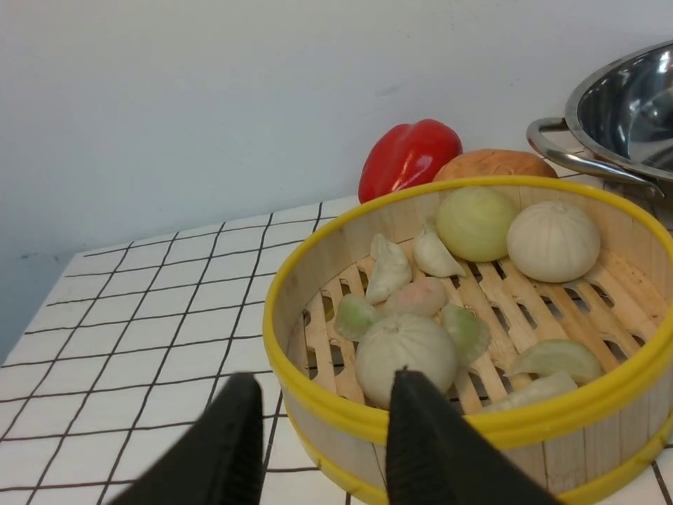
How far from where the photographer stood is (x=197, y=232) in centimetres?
59.6

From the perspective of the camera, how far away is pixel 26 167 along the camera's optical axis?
58.1cm

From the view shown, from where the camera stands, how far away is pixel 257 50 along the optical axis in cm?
52.4

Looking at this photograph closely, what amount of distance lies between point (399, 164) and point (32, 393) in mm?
315

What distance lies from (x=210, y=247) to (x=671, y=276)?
372 millimetres

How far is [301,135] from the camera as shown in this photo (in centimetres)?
56.4

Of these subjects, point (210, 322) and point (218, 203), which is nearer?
point (210, 322)

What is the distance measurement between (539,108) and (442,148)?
119 millimetres

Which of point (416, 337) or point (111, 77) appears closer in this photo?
point (416, 337)

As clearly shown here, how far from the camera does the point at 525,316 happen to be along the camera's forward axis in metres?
0.368

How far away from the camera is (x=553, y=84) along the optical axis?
54.0 cm

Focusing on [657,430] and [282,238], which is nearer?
[657,430]

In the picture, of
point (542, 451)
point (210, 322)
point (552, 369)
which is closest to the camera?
point (542, 451)

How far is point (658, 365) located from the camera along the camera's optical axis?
258 millimetres

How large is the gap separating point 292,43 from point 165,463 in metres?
0.483

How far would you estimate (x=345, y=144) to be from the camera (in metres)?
0.568

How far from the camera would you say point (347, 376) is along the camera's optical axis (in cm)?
34.6

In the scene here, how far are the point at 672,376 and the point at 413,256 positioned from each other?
0.613ft

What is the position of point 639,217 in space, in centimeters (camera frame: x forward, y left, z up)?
(34.5, -16.1, 1.9)

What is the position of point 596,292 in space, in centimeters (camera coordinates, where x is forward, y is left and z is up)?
(36.4, -14.6, -2.3)

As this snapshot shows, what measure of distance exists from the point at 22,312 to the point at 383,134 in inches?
16.90

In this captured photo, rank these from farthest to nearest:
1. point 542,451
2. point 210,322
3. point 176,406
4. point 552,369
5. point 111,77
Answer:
point 111,77 → point 210,322 → point 176,406 → point 552,369 → point 542,451

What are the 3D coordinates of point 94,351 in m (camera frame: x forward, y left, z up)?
(0.464, 0.179, -0.074)
